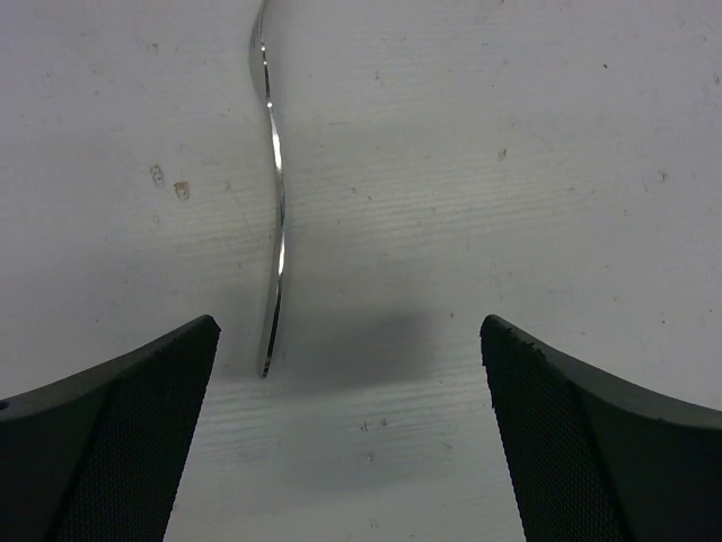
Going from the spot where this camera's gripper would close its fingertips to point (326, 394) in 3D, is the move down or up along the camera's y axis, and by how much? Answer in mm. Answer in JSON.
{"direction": "down", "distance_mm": 26}

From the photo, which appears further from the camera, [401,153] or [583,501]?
[401,153]

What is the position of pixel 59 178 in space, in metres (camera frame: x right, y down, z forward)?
(-0.120, -0.037, 0.169)

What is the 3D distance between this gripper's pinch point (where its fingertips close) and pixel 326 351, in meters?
0.038

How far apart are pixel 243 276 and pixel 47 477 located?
0.364 feet

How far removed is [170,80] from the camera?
171 millimetres

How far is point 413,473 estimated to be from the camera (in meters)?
0.191

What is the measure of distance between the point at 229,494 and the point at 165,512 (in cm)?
7.7

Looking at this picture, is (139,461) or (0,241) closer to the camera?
(139,461)

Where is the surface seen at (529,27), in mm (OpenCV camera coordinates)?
(68, -104, 183)

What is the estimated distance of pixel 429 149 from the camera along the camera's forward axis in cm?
18.3

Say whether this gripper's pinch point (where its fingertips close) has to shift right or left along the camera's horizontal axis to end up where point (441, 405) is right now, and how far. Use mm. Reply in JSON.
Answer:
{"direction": "right", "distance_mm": 40}

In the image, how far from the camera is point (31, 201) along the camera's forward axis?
169 mm

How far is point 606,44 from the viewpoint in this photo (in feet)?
0.613

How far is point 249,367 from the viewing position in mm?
181

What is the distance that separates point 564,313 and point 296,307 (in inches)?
4.60

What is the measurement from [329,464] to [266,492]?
0.029 m

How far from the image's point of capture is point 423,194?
0.602 ft

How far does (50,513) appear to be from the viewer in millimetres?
73

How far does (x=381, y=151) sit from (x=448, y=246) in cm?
4.8

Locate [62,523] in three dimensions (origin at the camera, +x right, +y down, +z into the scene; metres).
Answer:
(-0.054, 0.044, 0.076)

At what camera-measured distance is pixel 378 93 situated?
0.179 metres

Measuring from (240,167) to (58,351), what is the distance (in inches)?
4.07

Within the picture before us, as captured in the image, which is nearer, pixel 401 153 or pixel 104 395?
pixel 104 395

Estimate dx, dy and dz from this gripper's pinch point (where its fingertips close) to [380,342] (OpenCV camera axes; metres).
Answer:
(0.013, 0.004, 0.038)
